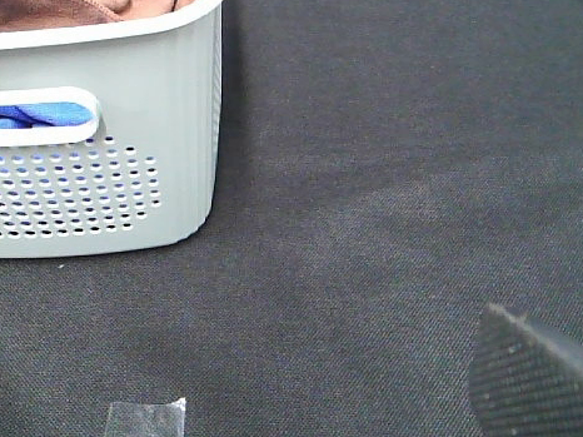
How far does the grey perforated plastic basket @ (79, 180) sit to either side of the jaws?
Roughly 3.2 in left.
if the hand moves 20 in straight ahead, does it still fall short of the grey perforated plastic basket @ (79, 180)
no
